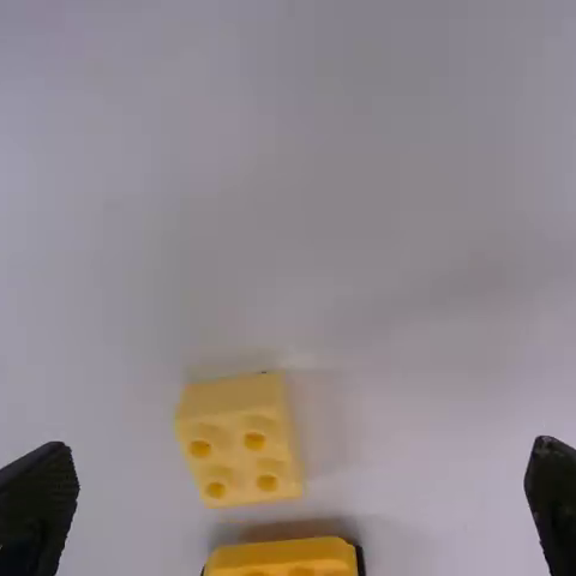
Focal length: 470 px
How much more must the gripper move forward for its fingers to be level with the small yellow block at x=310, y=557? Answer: 3.1 cm.
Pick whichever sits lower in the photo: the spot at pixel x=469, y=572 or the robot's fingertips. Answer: The spot at pixel x=469, y=572.
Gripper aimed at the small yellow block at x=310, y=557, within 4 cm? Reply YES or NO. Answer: NO.
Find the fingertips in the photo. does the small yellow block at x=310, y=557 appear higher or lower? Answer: Lower.
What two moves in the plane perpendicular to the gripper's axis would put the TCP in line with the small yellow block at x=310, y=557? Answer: Right by 0.4 cm, down by 7.3 cm.
